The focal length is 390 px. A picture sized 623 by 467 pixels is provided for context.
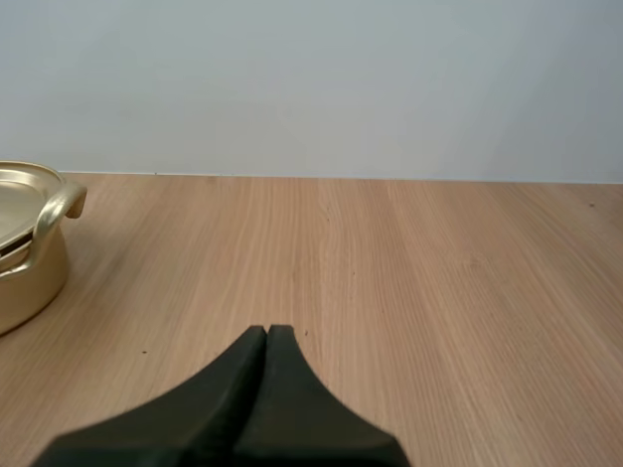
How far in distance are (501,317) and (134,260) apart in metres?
0.31

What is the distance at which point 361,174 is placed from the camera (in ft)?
1.58

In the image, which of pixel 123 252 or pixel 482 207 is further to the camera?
pixel 482 207

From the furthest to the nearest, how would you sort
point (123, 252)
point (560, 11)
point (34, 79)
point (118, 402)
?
point (34, 79) > point (560, 11) > point (123, 252) > point (118, 402)

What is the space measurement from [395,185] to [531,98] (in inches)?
6.94

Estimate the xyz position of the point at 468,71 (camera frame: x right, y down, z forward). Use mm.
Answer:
(169, -175, 413)

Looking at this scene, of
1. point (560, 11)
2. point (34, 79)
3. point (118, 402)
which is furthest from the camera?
point (34, 79)

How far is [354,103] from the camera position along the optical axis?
1.416 ft

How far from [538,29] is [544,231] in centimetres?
20.7

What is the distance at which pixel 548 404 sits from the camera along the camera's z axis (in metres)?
0.24

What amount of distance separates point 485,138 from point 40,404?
0.48 metres

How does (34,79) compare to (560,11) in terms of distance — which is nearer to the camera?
(560,11)

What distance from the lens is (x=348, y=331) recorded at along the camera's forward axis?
280 mm

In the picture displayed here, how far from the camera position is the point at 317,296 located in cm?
30.9

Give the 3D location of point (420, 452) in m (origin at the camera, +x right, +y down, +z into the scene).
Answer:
(0.061, 0.122, 0.210)

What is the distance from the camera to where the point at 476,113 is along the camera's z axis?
0.44 meters

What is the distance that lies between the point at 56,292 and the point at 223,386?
0.950 feet

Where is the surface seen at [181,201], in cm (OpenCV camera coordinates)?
(-14.5, -3.6, 42.9)

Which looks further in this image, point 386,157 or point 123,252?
point 386,157

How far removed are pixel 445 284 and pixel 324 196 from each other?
17.7cm

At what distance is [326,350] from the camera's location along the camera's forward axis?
266 millimetres

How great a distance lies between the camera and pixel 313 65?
408 mm

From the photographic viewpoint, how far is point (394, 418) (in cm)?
22.6
